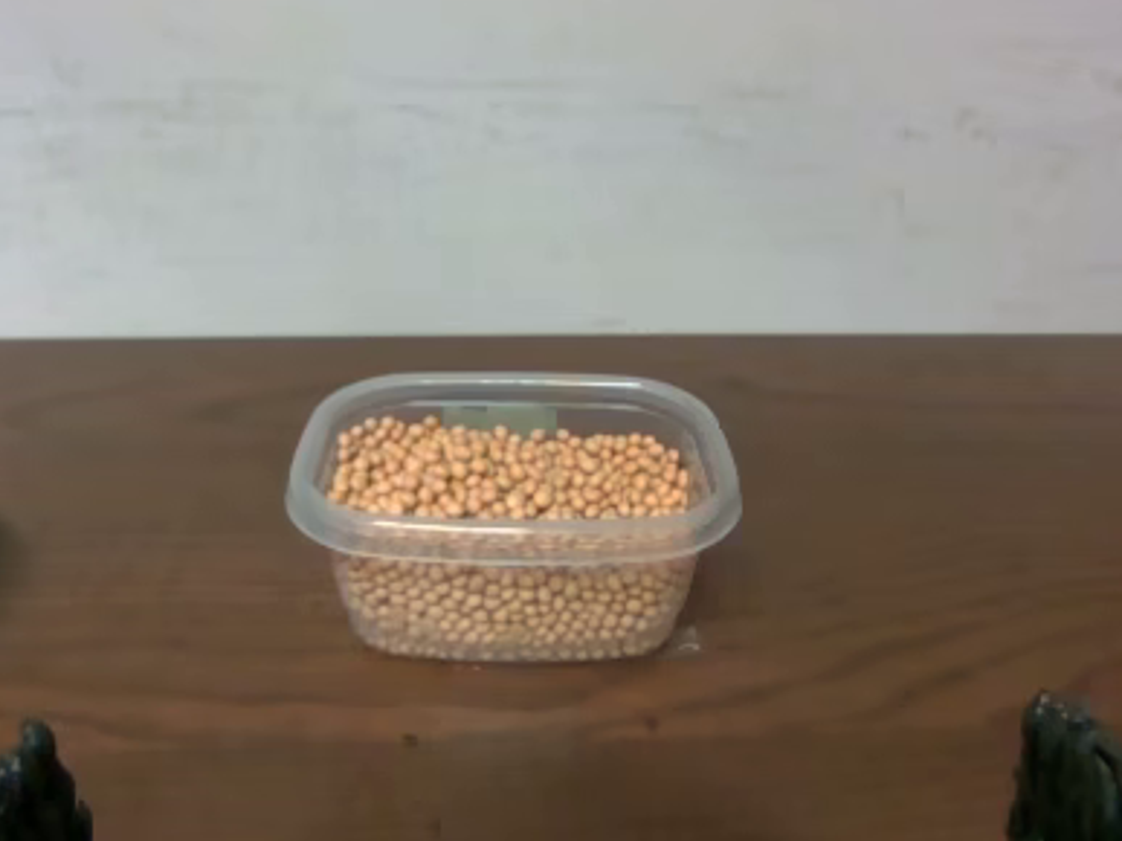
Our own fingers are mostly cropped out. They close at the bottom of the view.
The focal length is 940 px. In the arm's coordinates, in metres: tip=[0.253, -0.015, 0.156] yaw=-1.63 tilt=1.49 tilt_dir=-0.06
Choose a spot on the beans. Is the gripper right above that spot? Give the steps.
Beans: pixel (511, 474)
Where the gripper would land: below the image
Gap right in the image ≈ -0.006 m
Gap up in the image ≈ 0.263 m
Image right, in the arm's axes = (cos(yaw), sin(yaw)) = (cos(-1.63), sin(-1.63)) = (-0.059, -0.998)
Image up, in the arm's axes = (-sin(yaw), cos(yaw)) = (0.998, -0.059)
Move = gap right × image right + gap up × image up = -0.006 × (-0.059, -0.998) + 0.263 × (0.998, -0.059) = (0.263, -0.010) m
Target = tip + move = (0.253, -0.015) + (0.263, -0.010) = (0.516, -0.025) m
Distance to move = √(0.263² + (-0.010)²) = 0.263 m
Lined up (within 0.02 m)? 0.263 ≥ 0.02, so no
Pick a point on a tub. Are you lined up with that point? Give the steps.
Tub: pixel (308, 503)
Where the gripper would land: below the image
Gap right in the image ≈ -0.072 m
Gap up in the image ≈ 0.206 m
Image right, in the arm's axes = (cos(yaw), sin(yaw)) = (cos(-1.63), sin(-1.63)) = (-0.059, -0.998)
Image up, in the arm's axes = (-sin(yaw), cos(yaw)) = (0.998, -0.059)
Move = gap right × image right + gap up × image up = -0.072 × (-0.059, -0.998) + 0.206 × (0.998, -0.059) = (0.210, 0.060) m
Target = tip + move = (0.253, -0.015) + (0.210, 0.060) = (0.463, 0.045) m
Distance to move = √(0.210² + 0.060²) = 0.218 m
Lined up (within 0.02 m)? 0.218 ≥ 0.02, so no
